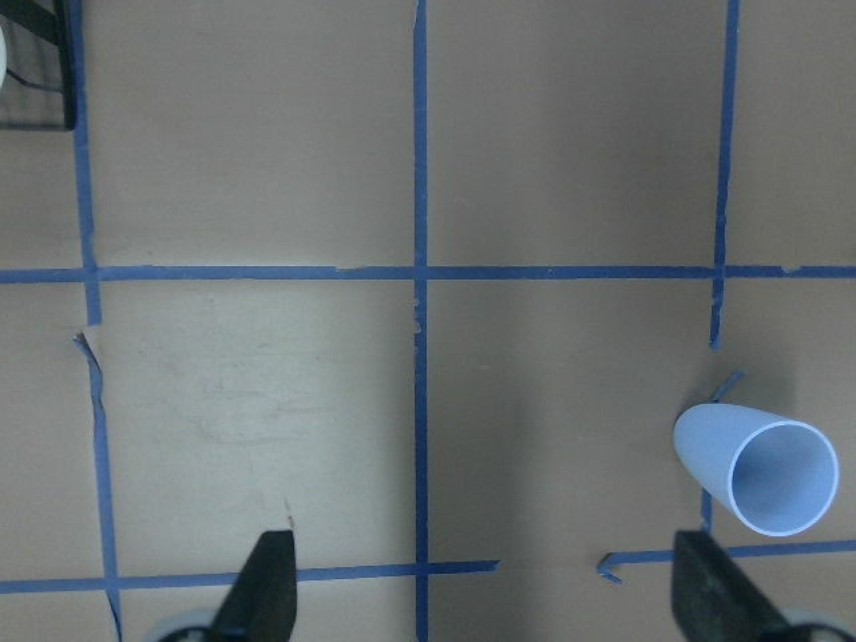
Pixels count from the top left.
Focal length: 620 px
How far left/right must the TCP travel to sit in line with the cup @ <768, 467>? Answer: 239 millimeters to the right
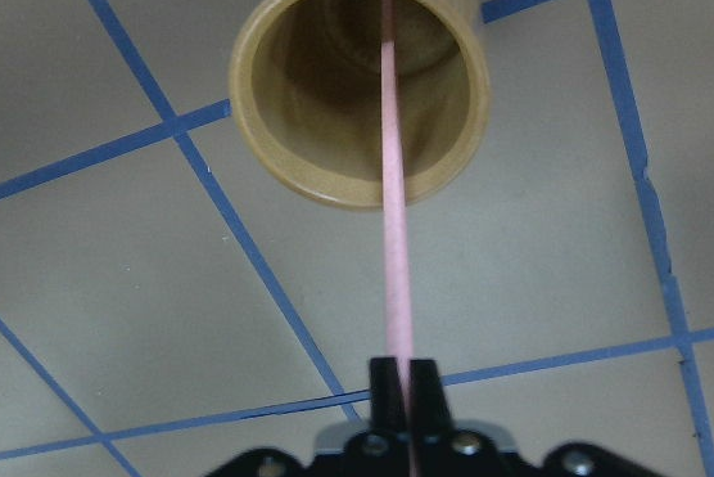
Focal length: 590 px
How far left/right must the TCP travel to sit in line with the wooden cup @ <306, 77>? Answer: 34 millimeters to the left
